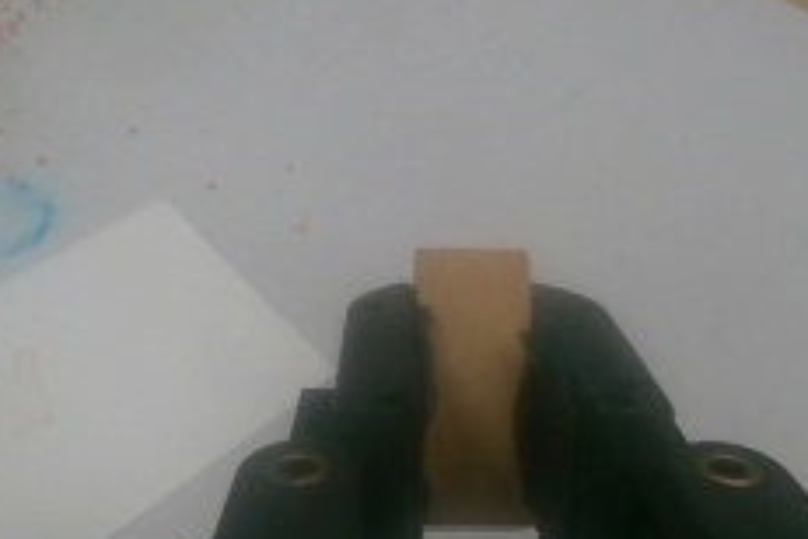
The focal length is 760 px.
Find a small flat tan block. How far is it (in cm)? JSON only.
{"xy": [473, 372], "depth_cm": 10.2}
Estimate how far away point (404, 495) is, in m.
0.08
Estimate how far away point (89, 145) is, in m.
0.32
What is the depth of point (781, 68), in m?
0.37
